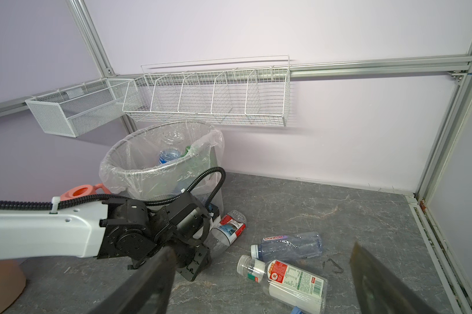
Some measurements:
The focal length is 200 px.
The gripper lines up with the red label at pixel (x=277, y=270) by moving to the right.
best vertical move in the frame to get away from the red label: up
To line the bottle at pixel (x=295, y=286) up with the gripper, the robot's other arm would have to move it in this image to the left.
